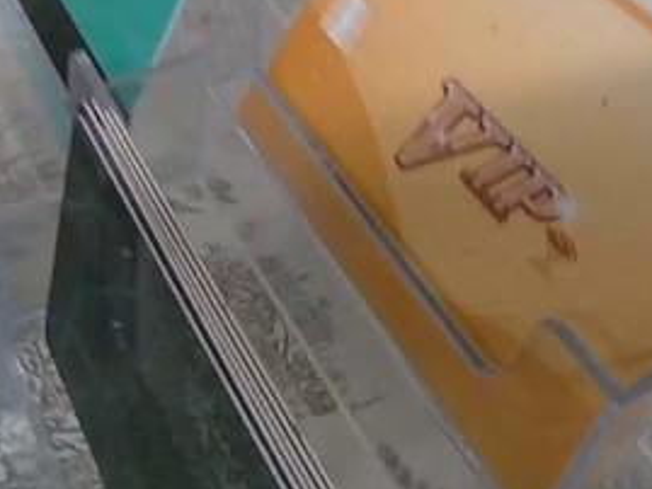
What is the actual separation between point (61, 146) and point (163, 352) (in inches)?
2.67

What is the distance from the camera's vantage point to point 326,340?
0.714 ft

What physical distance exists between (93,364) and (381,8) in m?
0.076

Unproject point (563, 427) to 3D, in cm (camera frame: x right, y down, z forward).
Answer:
(2.9, 2.2, 11.4)

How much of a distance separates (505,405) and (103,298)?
6.9 centimetres

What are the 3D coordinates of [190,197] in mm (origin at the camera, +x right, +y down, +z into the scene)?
(-26, -10, 187)

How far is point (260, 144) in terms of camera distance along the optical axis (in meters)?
0.159

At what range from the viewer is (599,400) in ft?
0.364

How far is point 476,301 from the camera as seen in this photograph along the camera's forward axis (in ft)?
0.408

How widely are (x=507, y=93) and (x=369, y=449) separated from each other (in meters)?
0.100

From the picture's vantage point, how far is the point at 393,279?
0.135 metres

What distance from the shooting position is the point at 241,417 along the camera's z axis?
0.120 m

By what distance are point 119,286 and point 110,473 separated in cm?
3.5

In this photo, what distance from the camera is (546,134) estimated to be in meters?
0.119

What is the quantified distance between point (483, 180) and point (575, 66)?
0.019 meters

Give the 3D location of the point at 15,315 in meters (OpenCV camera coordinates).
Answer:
(-0.064, 0.014, 0.206)

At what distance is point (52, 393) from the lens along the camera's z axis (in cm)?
20.8

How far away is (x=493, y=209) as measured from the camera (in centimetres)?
12.4
